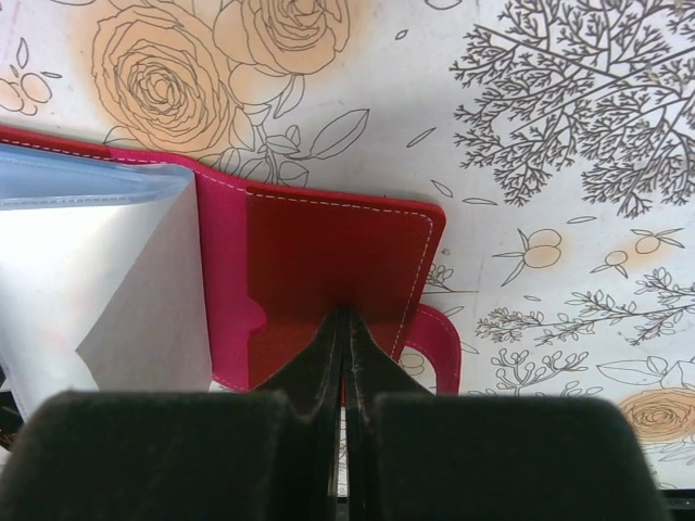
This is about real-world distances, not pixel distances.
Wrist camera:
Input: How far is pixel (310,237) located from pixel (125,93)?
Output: Around 6.5 cm
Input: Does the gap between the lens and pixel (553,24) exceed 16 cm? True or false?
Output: False
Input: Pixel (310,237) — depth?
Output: Around 13.3 cm
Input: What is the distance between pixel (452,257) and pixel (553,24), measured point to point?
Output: Around 6.9 cm
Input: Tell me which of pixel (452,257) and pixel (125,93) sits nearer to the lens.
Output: Pixel (125,93)
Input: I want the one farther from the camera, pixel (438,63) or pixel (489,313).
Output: Pixel (489,313)
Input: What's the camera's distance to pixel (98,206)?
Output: Around 11.0 cm
